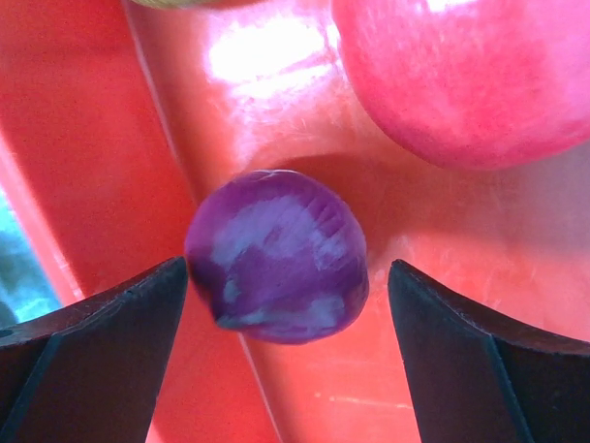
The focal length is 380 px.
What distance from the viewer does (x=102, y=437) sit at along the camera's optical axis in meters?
0.090

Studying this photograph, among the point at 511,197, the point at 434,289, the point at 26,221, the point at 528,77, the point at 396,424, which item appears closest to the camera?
the point at 528,77

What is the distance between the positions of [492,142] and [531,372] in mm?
53

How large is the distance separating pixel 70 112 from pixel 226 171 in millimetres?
69

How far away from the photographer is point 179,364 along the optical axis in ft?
0.589

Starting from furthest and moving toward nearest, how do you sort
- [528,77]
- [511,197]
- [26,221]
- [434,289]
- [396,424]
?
[396,424]
[511,197]
[26,221]
[434,289]
[528,77]

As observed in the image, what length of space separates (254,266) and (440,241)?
89 mm

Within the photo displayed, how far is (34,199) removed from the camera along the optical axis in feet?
0.414

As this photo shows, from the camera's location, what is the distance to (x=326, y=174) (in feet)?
0.562

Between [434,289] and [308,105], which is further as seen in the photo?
[308,105]

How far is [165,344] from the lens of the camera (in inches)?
5.11

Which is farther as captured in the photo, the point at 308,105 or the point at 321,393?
the point at 321,393

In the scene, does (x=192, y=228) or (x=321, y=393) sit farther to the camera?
(x=321, y=393)

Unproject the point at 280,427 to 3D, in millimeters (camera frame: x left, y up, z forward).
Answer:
(10, -139, 254)

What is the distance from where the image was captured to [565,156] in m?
0.140

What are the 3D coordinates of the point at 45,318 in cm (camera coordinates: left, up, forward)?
(5.9, -2.3, 8.9)

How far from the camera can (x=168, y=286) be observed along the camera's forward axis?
0.133 m

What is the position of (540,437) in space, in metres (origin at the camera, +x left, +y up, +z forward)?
(-0.039, -0.034, 0.060)

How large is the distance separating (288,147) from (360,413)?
0.539 feet

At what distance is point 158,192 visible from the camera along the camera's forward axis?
0.574 ft

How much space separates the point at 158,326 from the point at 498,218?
13.8 centimetres

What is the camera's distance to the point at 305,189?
131 mm

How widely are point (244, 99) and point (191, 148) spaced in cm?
3.8
